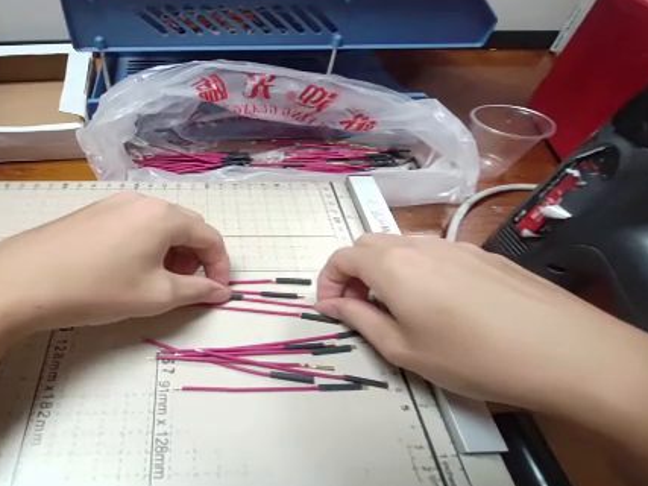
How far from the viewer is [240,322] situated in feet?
0.832

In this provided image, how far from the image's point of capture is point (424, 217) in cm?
42.5

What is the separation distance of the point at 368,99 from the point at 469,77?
338mm

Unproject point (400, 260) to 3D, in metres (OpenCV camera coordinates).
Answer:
(0.029, 0.009, 0.210)

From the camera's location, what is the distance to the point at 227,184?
1.113ft

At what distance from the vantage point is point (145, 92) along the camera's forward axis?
332 mm

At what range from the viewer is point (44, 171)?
1.249 feet

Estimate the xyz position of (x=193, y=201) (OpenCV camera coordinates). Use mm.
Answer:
(-90, -37, 318)

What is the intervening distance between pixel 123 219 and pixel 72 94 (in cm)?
30.2

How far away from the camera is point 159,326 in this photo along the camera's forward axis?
0.242 m

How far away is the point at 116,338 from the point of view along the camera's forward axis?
231 mm

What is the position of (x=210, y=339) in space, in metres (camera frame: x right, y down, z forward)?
(-0.058, 0.065, 0.243)

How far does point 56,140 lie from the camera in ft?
1.202

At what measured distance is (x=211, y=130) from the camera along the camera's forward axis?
440 millimetres
